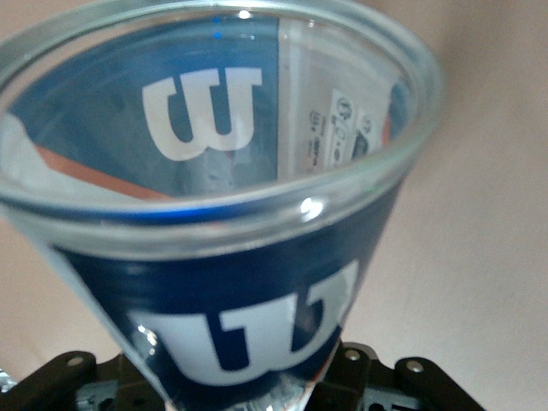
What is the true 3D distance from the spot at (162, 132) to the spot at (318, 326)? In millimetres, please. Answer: 123
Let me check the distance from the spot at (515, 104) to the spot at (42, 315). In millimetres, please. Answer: 377
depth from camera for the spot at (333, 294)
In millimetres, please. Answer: 84
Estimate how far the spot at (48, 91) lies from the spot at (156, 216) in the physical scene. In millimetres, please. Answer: 76
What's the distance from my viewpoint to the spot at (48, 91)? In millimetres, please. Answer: 142
